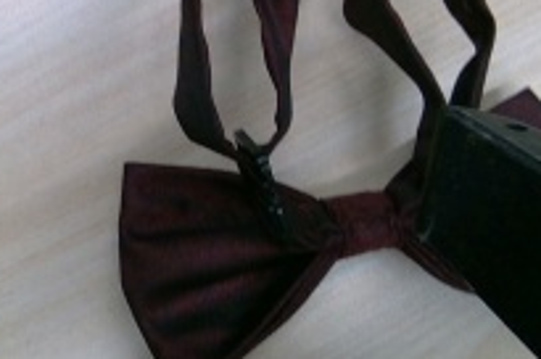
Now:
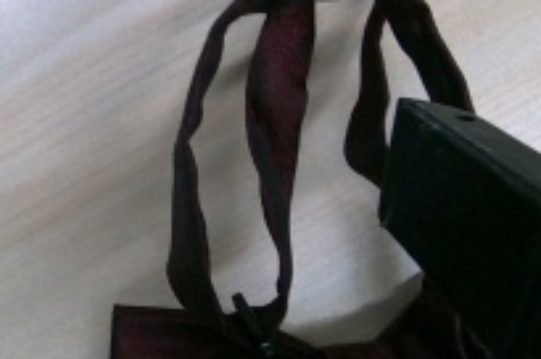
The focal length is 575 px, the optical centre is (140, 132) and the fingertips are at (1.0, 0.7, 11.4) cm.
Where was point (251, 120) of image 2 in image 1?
out of view
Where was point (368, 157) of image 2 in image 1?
[363, 10]
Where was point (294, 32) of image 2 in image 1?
out of view
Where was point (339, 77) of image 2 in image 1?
out of view
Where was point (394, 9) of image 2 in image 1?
out of view
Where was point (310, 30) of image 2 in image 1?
out of view
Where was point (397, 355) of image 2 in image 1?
[390, 197]
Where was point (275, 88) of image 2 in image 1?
out of view
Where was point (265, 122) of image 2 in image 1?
out of view
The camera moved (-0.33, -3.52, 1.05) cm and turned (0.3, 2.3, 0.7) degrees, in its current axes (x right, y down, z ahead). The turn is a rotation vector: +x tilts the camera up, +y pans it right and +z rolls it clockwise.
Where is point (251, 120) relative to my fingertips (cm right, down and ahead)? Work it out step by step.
In image 1: out of view, so can't triangulate
Depth ~ 12.9 cm
Right of the camera = (x - centre x) * depth / focal length = (251 - 140) * 12.9 / 575 = 2.5 cm
Down from the camera = (y - centre y) * depth / focal length = (120 - 132) * 12.9 / 575 = -0.3 cm
From the fingertips = (right, down, depth) - fingertips = (2.5, -0.3, 12.9) - (1.0, 0.7, 11.4) = (1.5, -1.0, 1.5) cm
Would the fingertips close on that exact spot? no
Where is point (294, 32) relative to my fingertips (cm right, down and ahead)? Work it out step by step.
In image 1: out of view, so can't triangulate
Depth ~ 13.1 cm
Right of the camera = (x - centre x) * depth / focal length = (294 - 140) * 13.1 / 575 = 3.5 cm
Down from the camera = (y - centre y) * depth / focal length = (32 - 132) * 13.1 / 575 = -2.3 cm
From the fingertips = (right, down, depth) - fingertips = (3.5, -2.3, 13.1) - (1.0, 0.7, 11.4) = (2.5, -3.0, 1.7) cm
Would the fingertips close on that exact spot? no
